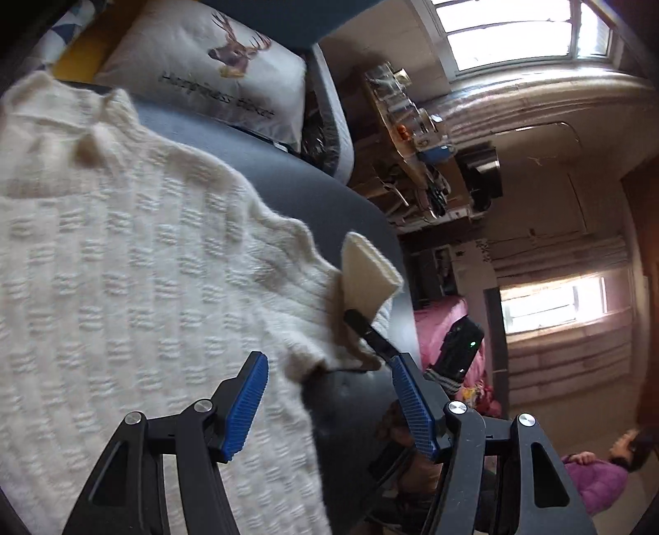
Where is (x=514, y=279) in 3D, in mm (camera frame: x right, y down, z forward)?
(2008, -84, 2226)

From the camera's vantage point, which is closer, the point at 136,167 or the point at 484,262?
the point at 136,167

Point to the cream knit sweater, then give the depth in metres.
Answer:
(124, 255), 0.116 metres

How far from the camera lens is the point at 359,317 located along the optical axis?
284 mm

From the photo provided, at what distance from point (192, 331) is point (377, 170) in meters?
1.108

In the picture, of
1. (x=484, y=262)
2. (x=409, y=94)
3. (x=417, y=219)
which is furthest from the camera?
(x=484, y=262)

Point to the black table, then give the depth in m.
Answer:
[288, 181], 0.285 m

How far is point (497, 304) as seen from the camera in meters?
2.295

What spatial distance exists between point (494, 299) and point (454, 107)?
204.0 centimetres

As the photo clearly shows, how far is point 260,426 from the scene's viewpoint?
0.174m

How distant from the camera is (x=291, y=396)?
20.9 cm

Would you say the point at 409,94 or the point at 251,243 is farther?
the point at 409,94

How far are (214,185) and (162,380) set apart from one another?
0.146m

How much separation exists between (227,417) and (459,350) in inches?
8.44

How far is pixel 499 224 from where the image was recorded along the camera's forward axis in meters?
2.269

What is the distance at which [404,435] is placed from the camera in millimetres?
226

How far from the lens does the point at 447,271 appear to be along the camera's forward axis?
2437 millimetres

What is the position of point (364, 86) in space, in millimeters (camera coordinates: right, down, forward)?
(142, -811, 785)

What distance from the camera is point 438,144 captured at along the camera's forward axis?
3.651 ft
